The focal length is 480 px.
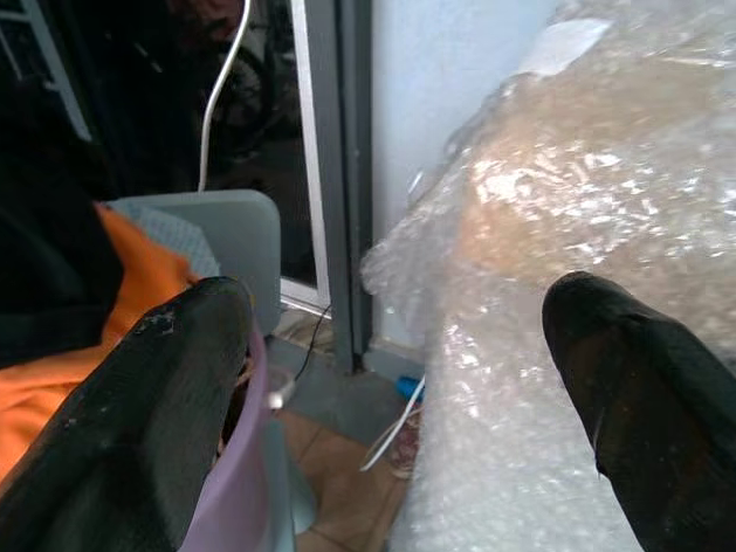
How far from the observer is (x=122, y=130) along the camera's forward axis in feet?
3.379

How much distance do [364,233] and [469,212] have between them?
2.338ft

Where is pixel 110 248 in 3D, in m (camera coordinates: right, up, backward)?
(-0.144, 0.015, -0.264)

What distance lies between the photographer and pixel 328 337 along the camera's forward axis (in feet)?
3.493

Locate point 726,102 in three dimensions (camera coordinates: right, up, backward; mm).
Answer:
(103, 50, -134)

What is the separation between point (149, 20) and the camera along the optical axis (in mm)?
923

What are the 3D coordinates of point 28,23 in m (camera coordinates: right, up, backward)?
(-0.649, 0.483, -0.904)

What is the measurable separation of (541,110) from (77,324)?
0.728ft

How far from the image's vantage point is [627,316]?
7.7cm

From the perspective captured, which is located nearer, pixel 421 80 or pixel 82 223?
pixel 82 223

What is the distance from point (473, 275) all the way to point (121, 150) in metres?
1.081

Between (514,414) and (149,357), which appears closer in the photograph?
(149,357)

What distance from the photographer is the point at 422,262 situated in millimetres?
191

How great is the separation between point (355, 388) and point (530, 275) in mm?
883

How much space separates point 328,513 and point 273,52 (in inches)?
33.64

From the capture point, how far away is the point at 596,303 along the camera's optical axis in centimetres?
8.6

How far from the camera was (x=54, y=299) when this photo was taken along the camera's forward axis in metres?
0.220

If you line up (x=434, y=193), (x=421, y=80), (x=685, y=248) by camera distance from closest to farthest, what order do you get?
(x=685, y=248) < (x=434, y=193) < (x=421, y=80)

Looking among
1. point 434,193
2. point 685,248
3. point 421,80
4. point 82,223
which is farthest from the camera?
point 421,80

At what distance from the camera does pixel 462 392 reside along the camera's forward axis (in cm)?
19.6

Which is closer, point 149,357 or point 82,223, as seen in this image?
point 149,357

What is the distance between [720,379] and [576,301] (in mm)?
31

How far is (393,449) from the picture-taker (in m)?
0.915
